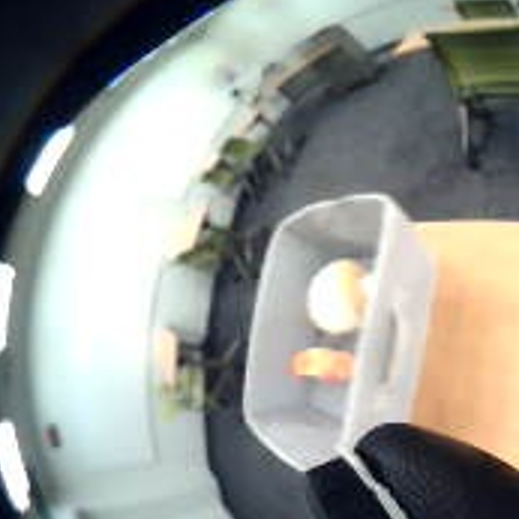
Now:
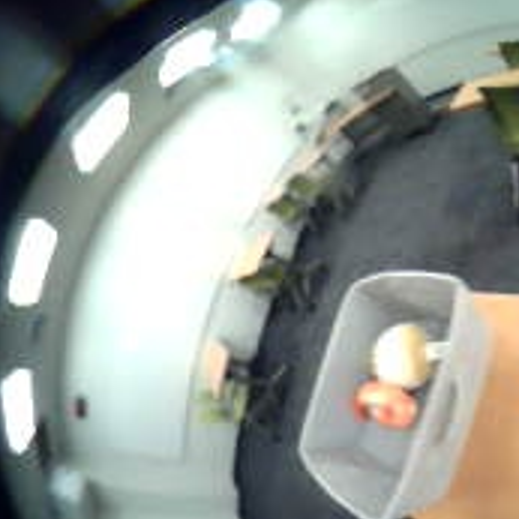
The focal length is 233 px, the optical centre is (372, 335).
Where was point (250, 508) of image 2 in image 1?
[232, 494]
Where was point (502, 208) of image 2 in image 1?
[450, 152]
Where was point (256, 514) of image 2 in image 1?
[239, 498]
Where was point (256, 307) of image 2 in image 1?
[200, 284]
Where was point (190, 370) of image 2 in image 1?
[145, 365]
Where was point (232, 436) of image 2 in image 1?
[198, 424]
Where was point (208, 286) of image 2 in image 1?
[149, 272]
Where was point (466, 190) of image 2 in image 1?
[409, 139]
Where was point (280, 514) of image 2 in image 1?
[262, 492]
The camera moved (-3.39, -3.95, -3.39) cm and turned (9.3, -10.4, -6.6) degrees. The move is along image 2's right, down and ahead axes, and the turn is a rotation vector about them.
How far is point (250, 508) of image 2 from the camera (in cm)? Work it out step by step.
In image 1: (232, 494)
Lens distortion: too large to triangulate
Depth by eye ≈ 203.9 cm
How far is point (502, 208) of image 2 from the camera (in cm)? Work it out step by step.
In image 1: (450, 152)
Lens distortion: too large to triangulate
Depth by eye ≈ 127.2 cm
